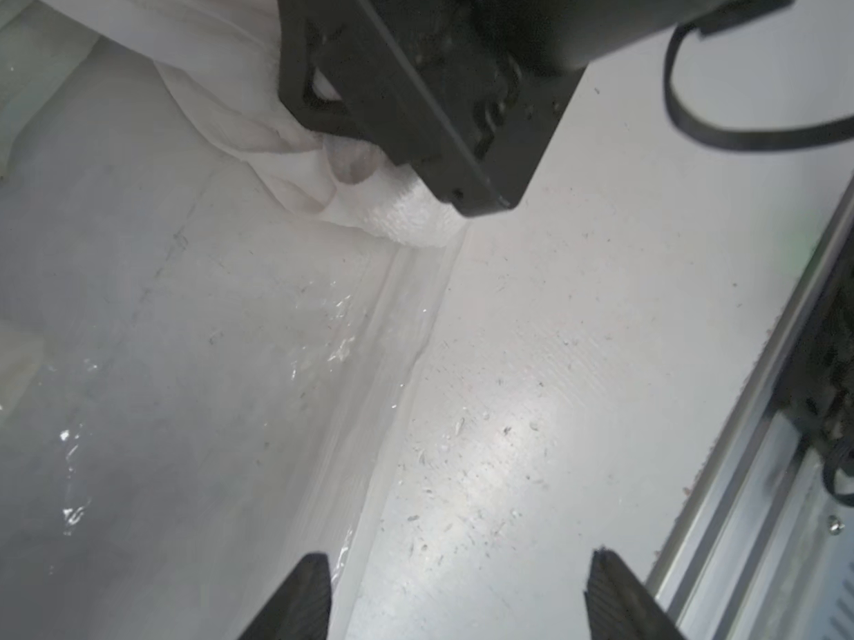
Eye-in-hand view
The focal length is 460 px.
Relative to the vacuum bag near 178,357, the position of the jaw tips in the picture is lower.
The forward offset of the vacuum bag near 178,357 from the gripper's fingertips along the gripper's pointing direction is 3 in.
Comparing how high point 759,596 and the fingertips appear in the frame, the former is lower.
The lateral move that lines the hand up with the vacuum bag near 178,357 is 4 in left.
